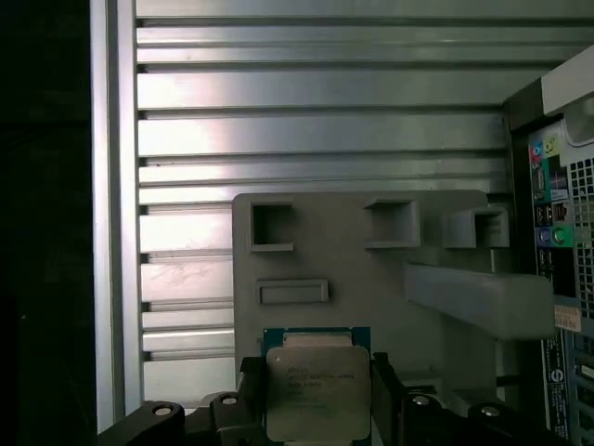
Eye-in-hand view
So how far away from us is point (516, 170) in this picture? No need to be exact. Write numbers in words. thirty-one centimetres
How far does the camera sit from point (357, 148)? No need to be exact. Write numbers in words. thirty-two centimetres
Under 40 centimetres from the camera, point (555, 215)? yes
